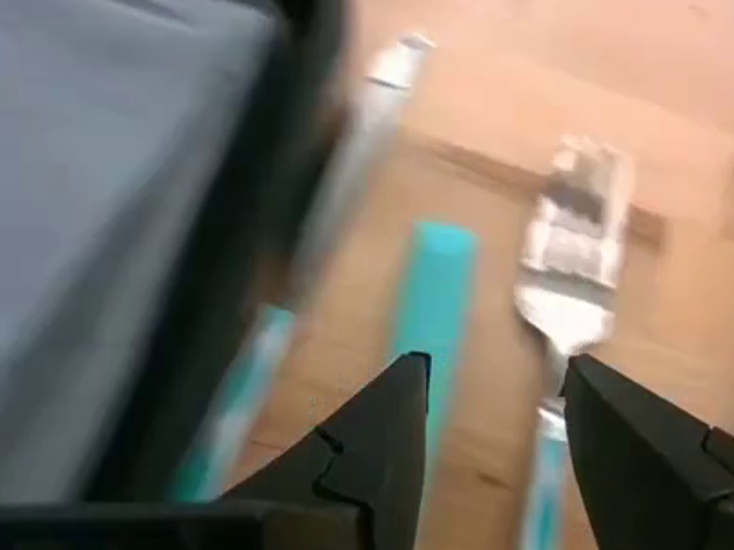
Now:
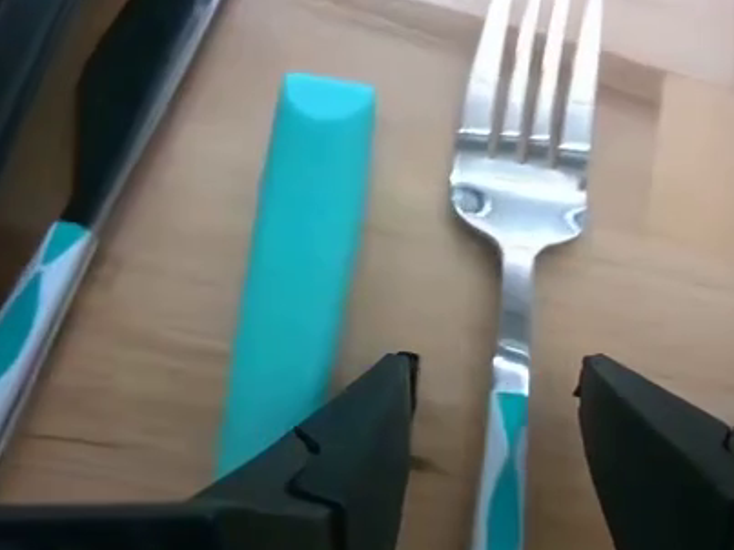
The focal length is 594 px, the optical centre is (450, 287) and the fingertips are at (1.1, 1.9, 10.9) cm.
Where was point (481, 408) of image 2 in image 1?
[529, 445]
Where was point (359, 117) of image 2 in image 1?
[465, 252]
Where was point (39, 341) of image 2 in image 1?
[257, 386]
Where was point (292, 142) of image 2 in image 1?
[418, 266]
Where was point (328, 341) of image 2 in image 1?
[437, 403]
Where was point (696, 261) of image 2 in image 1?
[684, 358]
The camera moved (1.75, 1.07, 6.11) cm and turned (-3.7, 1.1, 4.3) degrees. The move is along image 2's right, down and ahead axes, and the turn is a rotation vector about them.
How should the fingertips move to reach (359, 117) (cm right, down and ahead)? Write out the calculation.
Same point in image 1: (465, 252)
Lens distortion: small
With the camera's turn undone = (465, 252) rotated by (3.7, -1.1, -4.3) degrees = (450, 213)
Parallax in y = 213 - 117 = 96 px
Pixels from centre = 213 - 287 = -74 px
Depth = (focal length * move down - pixels from centre * move ahead) / parallax = (594 * 1.07 - (-74) * 6.11) / 96 = (635.58 - (-452.14)) / 96 = 1087.72 / 96 = 11.3 cm
Right of the camera = (x - centre x) * depth / focal length = (359 - 450) * 11.3 / 594 = -1.7 cm
Down from the camera = (y - centre y) * depth / focal length = (117 - 287) * 11.3 / 594 = -3.2 cm
From the fingertips = (right, down, depth) - fingertips = (-1.7, -3.2, 11.3) - (1.1, 1.9, 10.9) = (-2.8, -5.1, 0.4) cm
Between the fingers? no
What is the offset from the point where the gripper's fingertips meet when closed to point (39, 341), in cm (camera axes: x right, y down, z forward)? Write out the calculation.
Same point in image 1: (257, 386)
Lens distortion: small
With the camera's turn undone = (257, 386) rotated by (3.7, -1.1, -4.3) degrees = (253, 362)
Parallax in x = 253 - 39 = 214 px
Pixels from centre = 253 - 450 = -197 px
Depth = (focal length * move right - pixels from centre * move ahead) / parallax = (594 * 1.75 - (-197) * 6.11) / 214 = (1039.5 - (-1203.67)) / 214 = 2243.17 / 214 = 10.5 cm
Right of the camera = (x - centre x) * depth / focal length = (39 - 450) * 10.5 / 594 = -7.3 cm
Down from the camera = (y - centre y) * depth / focal length = (341 - 287) * 10.5 / 594 = 1.0 cm
From the fingertips = (right, down, depth) - fingertips = (-7.3, 1.0, 10.5) - (1.1, 1.9, 10.9) = (-8.4, -0.9, -0.4) cm
Between the fingers? no
